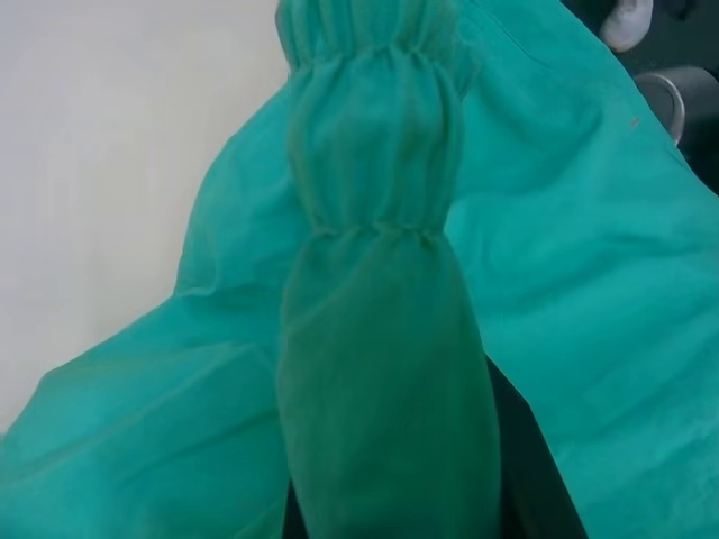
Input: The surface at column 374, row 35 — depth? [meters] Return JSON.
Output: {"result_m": 0.070}
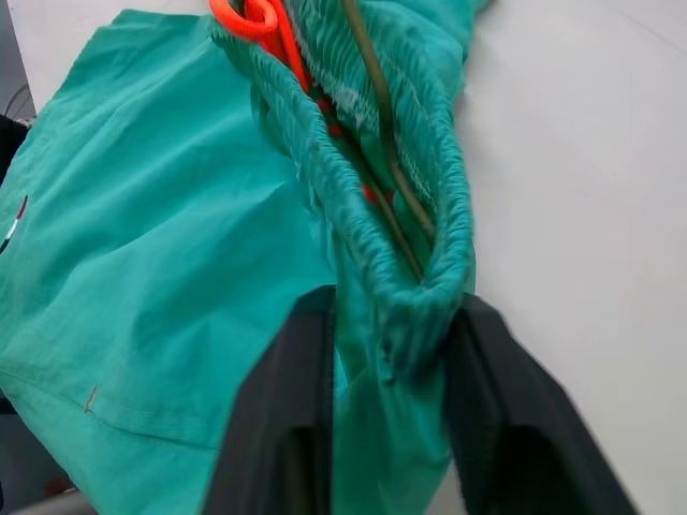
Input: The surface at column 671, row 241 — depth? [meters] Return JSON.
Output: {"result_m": 0.189}
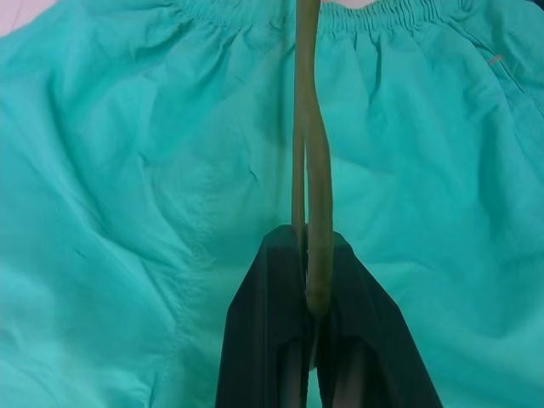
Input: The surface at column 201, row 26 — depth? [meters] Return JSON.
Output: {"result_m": 0.226}
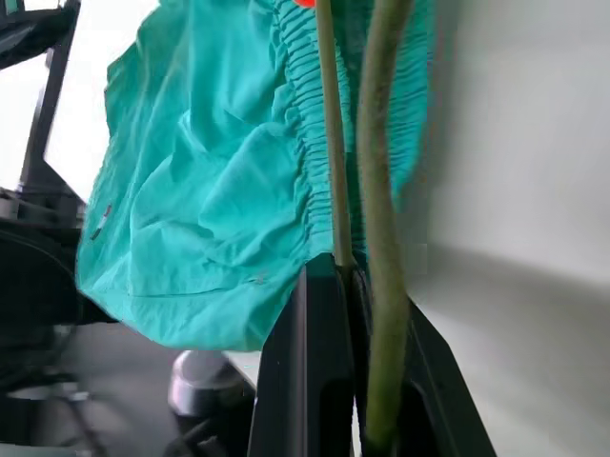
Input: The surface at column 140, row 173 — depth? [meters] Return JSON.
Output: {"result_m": 0.219}
